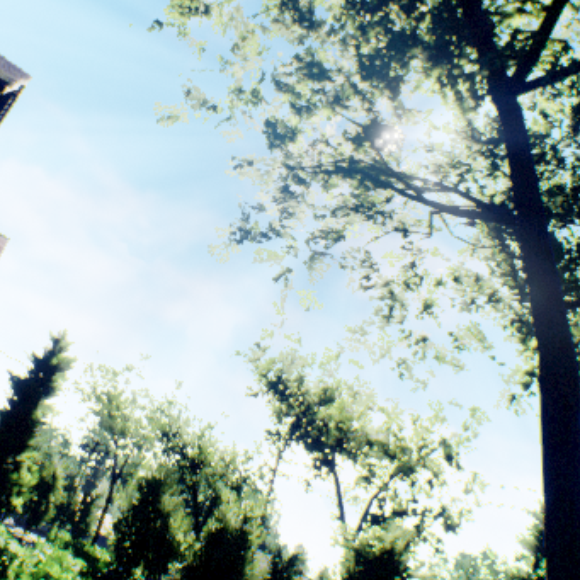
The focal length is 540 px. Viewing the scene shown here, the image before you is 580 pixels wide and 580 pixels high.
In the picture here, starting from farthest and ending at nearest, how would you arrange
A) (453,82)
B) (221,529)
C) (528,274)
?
1. (221,529)
2. (453,82)
3. (528,274)

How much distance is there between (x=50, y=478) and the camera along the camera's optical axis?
136 ft

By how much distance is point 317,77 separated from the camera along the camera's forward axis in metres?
13.2

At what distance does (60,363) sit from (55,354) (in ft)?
2.61

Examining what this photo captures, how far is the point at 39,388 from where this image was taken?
128 ft

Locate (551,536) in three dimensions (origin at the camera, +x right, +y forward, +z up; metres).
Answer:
(3.21, 8.25, -3.04)

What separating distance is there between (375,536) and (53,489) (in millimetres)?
32384

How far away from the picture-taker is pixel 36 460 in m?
47.8

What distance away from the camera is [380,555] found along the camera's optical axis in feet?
56.8

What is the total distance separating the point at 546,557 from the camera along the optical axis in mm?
8224

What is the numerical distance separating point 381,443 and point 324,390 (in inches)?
243

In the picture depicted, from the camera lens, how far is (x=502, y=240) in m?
13.7

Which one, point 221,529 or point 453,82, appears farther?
point 221,529

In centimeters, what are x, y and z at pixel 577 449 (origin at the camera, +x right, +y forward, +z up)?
(376, 862, -204)

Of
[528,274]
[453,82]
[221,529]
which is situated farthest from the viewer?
[221,529]

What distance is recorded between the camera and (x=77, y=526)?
189 ft

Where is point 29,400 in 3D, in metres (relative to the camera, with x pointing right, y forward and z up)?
(-19.33, 38.95, -8.00)

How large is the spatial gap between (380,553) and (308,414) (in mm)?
26200

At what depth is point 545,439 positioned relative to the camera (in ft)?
28.9

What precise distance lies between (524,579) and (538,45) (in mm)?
75077

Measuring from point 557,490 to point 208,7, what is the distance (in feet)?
42.3
